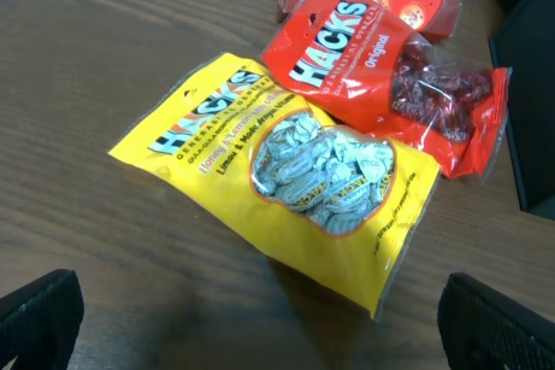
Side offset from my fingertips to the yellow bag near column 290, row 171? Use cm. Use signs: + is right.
1.6

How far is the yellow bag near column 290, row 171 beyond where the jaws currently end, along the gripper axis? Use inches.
3.8

